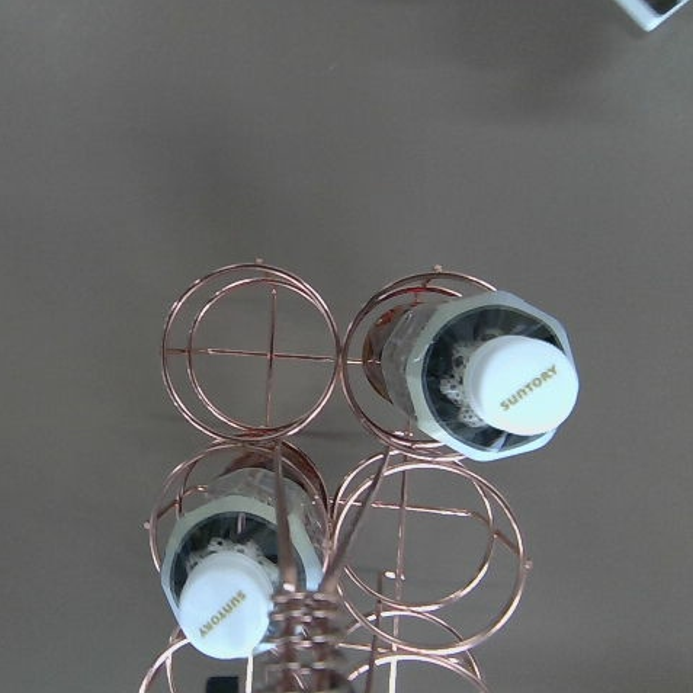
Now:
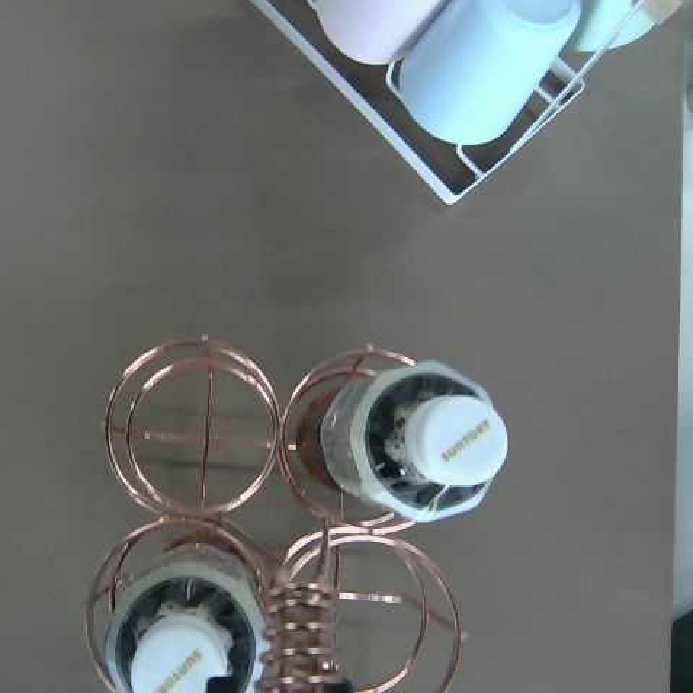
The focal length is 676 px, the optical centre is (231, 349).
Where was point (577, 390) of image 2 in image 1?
out of view
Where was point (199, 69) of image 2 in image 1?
out of view
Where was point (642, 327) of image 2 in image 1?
out of view
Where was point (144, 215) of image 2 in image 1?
out of view
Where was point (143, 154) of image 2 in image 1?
out of view
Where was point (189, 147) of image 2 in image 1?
out of view
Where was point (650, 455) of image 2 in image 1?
out of view
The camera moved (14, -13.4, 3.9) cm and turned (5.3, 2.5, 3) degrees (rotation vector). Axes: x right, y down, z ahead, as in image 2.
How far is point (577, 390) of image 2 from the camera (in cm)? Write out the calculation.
Same point in image 1: out of view, so can't triangulate
Depth by eye: about 47.0 cm
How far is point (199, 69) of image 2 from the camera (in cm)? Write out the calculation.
Same point in image 1: out of view, so can't triangulate
Depth by eye: about 51.0 cm
